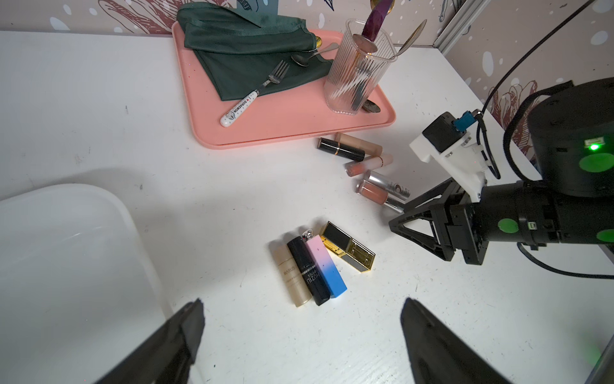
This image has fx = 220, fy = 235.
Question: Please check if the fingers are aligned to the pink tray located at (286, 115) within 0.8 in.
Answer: No.

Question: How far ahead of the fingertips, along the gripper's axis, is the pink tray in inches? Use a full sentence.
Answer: The axial distance from the jaws to the pink tray is 12.6 in.

